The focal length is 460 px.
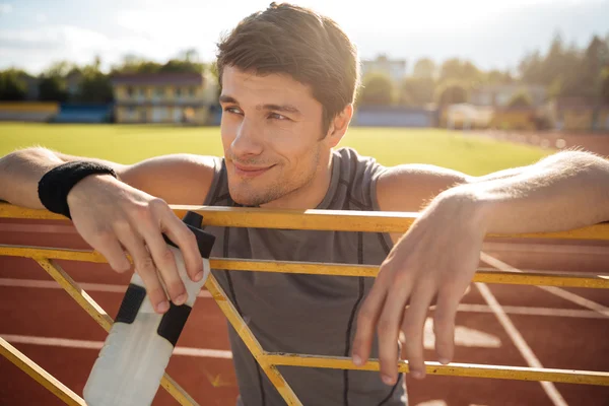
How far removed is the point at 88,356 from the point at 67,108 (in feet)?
228

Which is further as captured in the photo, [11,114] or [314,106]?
[11,114]

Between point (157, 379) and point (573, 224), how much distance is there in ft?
3.62

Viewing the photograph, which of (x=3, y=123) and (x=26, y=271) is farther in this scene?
(x=3, y=123)

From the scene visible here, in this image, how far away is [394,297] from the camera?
37.7 inches

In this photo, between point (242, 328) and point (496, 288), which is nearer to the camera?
point (242, 328)

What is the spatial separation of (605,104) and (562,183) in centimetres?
7265

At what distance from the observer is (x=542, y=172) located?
1331 mm

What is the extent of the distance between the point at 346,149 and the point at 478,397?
94.0 inches

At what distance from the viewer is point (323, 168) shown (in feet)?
7.09

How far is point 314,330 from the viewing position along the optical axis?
6.50 ft

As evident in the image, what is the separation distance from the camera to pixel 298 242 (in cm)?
196

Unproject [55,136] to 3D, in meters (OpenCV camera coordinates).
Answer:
(-16.42, -4.38, 30.05)

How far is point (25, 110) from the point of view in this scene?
6125cm

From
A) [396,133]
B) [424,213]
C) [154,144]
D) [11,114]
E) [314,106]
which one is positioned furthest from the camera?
[11,114]

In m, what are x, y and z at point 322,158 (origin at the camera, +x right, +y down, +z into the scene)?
(0.08, -0.21, 2.14)

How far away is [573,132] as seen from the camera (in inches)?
1949

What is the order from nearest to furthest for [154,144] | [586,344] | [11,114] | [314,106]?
[314,106] < [586,344] < [154,144] < [11,114]

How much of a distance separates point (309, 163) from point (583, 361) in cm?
358

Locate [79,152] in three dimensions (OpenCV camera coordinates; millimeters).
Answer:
(-9930, -2219, 20141)

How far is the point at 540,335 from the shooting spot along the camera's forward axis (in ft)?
14.9

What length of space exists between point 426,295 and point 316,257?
1.01 metres

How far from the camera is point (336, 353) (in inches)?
80.2
